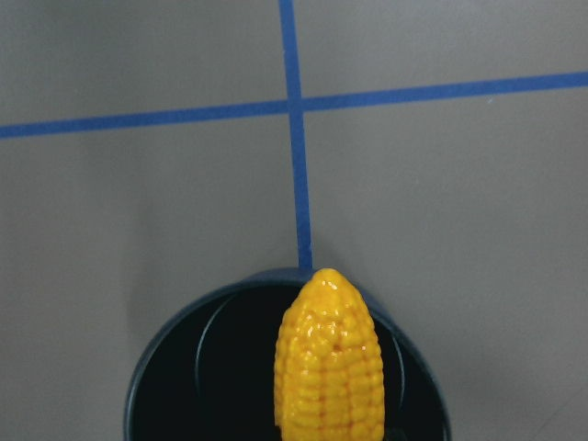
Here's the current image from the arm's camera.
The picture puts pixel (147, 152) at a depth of 32 cm.
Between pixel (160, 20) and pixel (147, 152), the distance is 10 cm.
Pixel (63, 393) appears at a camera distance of 33 cm.
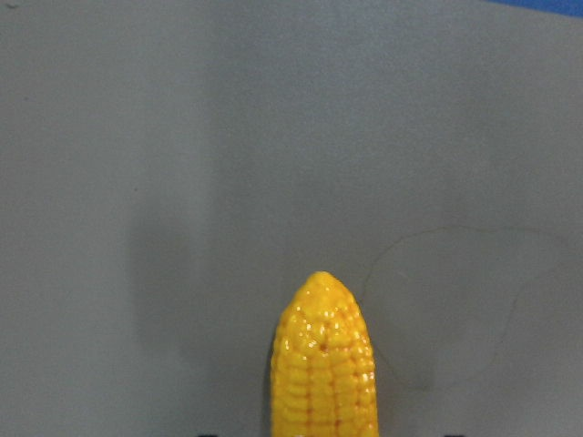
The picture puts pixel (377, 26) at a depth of 16 cm.
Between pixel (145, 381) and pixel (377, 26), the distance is 18 cm.
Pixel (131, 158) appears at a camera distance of 17 cm.
